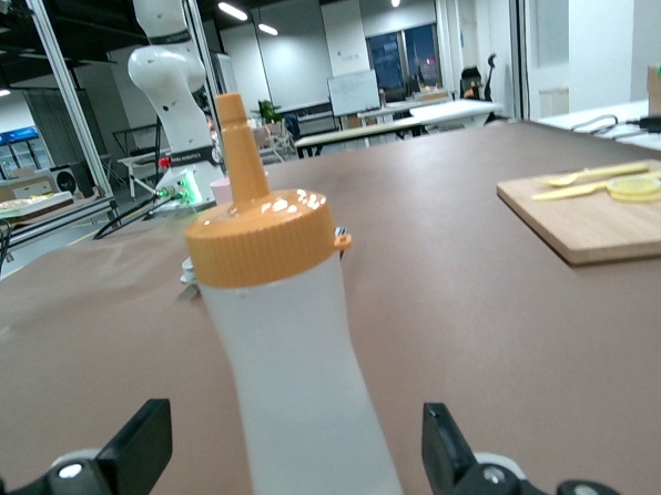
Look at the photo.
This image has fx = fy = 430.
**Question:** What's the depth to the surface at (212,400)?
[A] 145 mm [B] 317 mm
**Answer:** B

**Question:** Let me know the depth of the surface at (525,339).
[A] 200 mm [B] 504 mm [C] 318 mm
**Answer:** C

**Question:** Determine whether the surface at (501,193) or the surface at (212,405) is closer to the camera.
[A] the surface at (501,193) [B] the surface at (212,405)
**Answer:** B

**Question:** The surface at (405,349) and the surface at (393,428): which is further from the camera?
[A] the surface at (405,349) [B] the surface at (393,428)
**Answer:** A

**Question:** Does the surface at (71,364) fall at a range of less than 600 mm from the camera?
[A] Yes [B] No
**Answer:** A

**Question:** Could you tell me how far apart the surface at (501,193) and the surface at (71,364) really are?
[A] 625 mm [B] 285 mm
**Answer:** A

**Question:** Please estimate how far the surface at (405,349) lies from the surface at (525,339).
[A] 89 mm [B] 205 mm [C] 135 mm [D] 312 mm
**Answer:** A

